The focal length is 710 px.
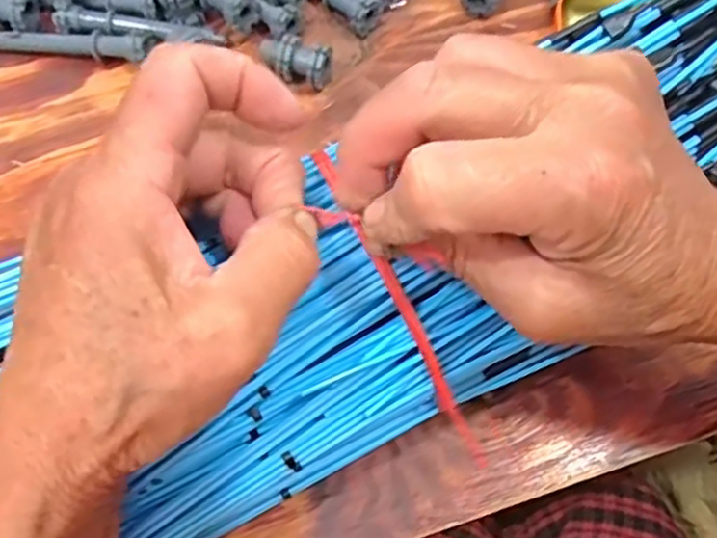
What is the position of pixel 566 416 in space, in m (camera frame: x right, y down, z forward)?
(0.096, 0.068, 0.325)

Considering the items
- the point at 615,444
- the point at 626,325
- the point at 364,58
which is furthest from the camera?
the point at 364,58

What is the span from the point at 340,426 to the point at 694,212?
0.15 m

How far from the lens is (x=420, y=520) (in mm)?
308

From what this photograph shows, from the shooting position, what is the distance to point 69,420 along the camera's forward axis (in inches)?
7.26

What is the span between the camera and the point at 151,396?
0.18 metres

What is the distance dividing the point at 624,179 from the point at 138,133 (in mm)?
131

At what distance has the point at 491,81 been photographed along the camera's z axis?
19.4 cm

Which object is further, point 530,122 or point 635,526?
point 635,526

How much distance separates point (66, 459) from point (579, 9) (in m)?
0.36

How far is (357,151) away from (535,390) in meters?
0.17

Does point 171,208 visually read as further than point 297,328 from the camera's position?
No

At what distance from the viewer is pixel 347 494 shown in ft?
1.01

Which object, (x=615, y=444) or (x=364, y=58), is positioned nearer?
(x=615, y=444)

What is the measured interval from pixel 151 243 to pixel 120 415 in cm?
4.5

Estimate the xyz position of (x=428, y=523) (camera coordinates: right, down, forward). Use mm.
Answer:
(30, 111, 308)

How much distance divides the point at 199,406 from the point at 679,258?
139 mm

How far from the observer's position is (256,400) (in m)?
0.24

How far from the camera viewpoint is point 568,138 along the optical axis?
0.606 feet

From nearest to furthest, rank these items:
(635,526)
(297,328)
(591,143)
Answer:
(591,143)
(297,328)
(635,526)

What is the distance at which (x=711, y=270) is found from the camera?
20.5cm

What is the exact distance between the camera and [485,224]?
183 mm

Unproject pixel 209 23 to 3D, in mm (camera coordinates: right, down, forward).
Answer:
(-87, -144, 423)
